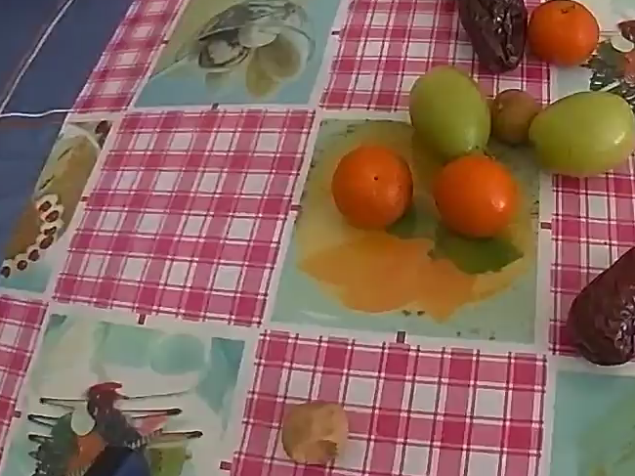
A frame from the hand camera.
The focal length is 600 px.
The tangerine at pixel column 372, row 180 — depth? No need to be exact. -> 10 inches.
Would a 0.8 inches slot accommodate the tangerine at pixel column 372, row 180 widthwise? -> No.
